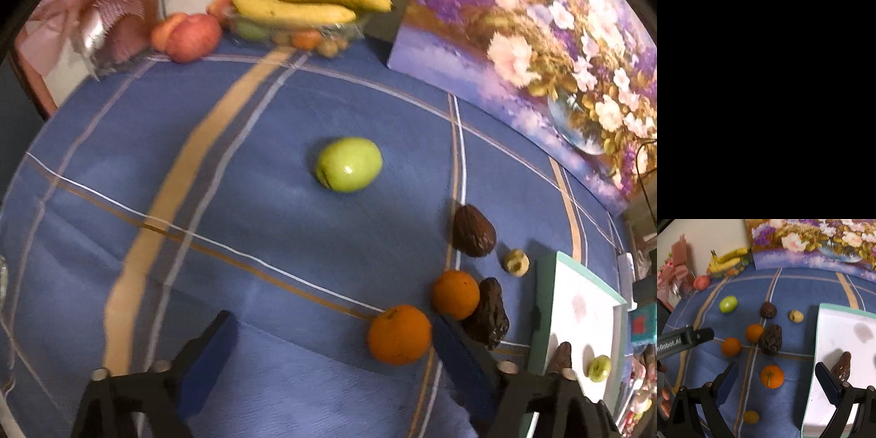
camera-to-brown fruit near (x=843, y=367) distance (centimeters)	10.4
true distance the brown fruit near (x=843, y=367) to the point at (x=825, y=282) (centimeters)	22.8
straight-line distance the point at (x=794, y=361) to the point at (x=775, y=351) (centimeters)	3.6
